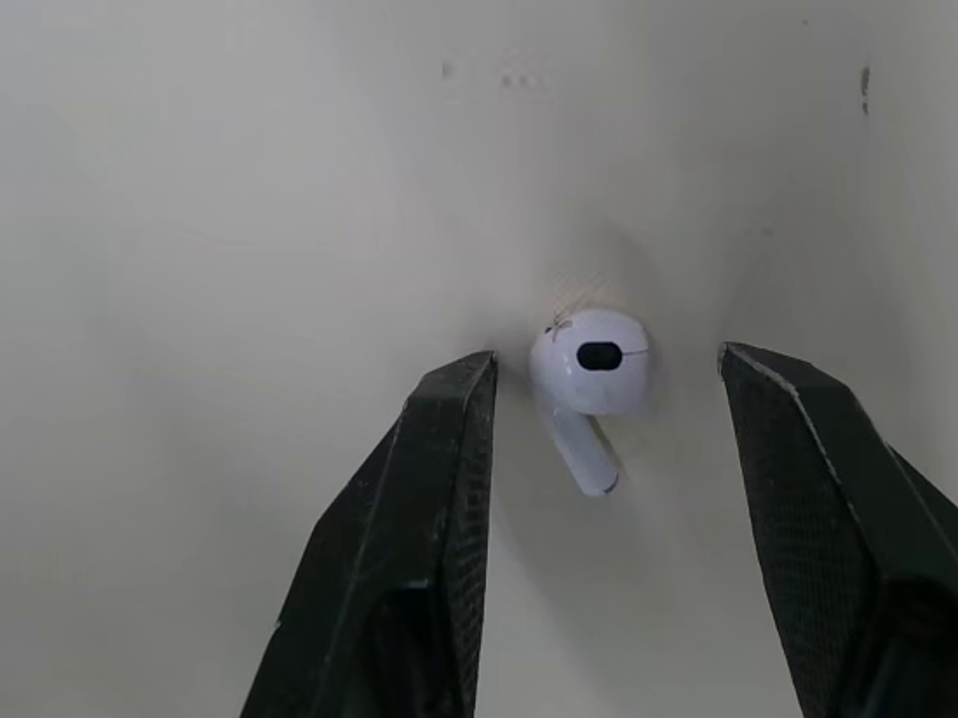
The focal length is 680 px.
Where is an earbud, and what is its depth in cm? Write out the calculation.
Pixel: (591, 361)
Opposite edges: (537, 403), (641, 403)
Size in pixels = 641 - 537 = 104 px
Real size: about 1.6 cm
Distance from the camera = focal length * real size / size in pixels = 680 * 1.6 / 104 = 10.5 cm
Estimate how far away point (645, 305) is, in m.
0.100
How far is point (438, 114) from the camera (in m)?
0.091
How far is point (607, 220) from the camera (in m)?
0.096
